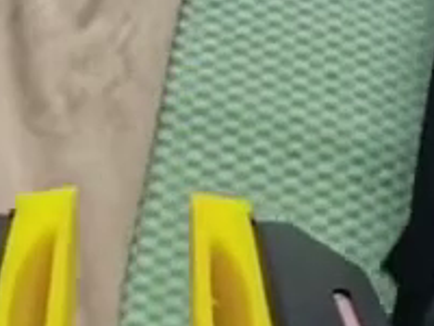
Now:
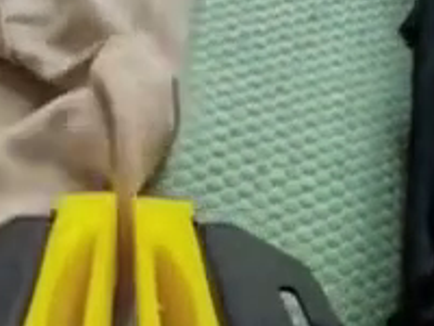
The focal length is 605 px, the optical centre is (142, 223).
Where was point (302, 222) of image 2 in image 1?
out of view
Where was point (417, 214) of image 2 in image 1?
out of view
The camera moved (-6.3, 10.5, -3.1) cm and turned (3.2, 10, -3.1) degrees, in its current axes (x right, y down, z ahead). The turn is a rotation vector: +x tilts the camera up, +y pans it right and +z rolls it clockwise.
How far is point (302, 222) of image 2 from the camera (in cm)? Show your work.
In image 1: out of view, so can't triangulate
Depth: about 22.3 cm
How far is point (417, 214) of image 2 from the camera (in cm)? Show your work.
In image 1: out of view, so can't triangulate
Depth: about 18.2 cm
